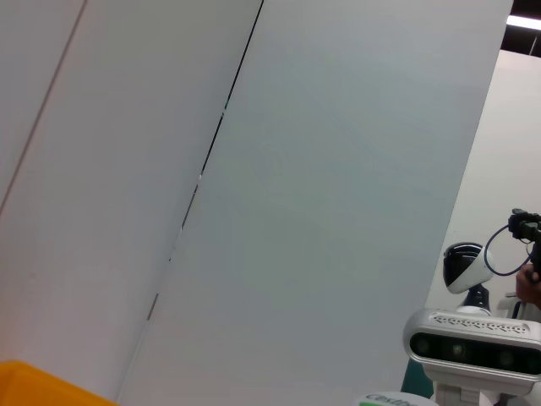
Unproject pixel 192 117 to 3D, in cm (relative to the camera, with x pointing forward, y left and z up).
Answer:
(76.6, 10.8, 13.1)

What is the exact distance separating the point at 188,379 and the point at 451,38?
686mm

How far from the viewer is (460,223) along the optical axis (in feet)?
8.590

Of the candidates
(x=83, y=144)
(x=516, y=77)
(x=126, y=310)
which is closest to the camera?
(x=83, y=144)

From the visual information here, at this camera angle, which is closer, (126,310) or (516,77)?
(126,310)

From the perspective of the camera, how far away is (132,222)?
68.7 cm

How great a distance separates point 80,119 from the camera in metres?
0.521

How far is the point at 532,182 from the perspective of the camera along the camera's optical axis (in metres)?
2.615

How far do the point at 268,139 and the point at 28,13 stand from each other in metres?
0.481

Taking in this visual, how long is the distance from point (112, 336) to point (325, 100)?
19.42 inches

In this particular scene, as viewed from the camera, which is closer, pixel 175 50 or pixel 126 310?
pixel 175 50

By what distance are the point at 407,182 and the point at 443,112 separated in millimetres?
126

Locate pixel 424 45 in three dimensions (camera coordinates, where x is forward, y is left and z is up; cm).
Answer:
(84.3, -25.9, 26.0)

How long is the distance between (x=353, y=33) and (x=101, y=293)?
22.61 inches

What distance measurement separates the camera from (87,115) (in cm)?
52.9

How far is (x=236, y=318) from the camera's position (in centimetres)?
81.1

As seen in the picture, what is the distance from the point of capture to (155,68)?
0.626 meters

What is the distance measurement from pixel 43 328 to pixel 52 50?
298mm

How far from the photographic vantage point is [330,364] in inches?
30.60

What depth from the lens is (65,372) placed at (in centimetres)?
64.3

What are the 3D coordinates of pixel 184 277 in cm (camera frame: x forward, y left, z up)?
(83.6, 13.0, -11.7)

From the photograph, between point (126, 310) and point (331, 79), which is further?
point (331, 79)

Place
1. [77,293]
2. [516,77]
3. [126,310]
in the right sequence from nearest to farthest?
[77,293], [126,310], [516,77]
